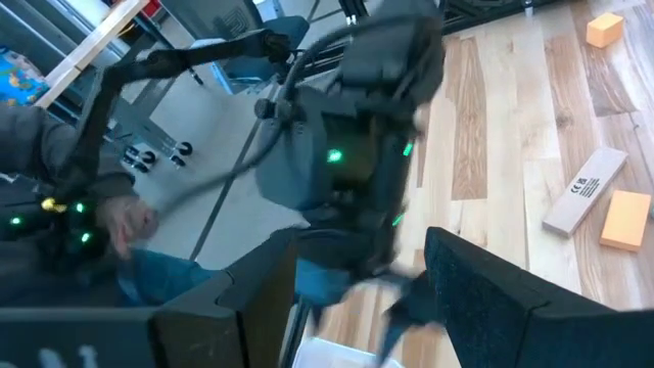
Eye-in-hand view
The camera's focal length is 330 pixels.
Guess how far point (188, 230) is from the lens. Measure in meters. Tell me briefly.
The depth is 2.278 meters.
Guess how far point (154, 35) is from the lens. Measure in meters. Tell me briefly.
The depth is 3.373 meters.
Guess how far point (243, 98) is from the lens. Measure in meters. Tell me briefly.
The depth is 3.110 meters.
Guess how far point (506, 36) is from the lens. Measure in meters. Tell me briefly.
The depth is 0.599 meters.
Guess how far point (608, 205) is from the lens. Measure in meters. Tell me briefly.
The depth is 0.365 meters.
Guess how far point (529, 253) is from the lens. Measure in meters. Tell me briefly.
The depth is 0.376 meters.
